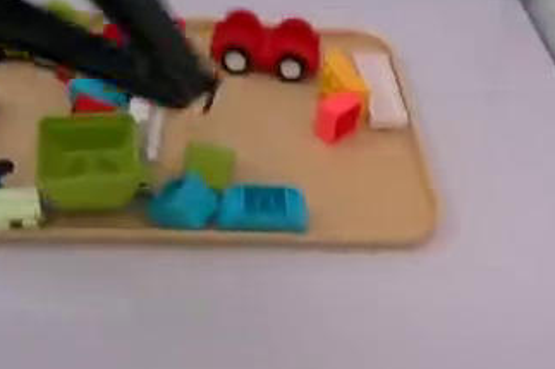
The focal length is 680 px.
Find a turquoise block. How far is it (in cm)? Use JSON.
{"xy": [263, 208], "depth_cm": 46.3}
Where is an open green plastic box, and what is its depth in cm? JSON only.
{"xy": [91, 163], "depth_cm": 46.9}
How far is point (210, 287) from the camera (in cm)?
44.4
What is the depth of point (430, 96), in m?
0.619
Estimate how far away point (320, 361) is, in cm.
41.9
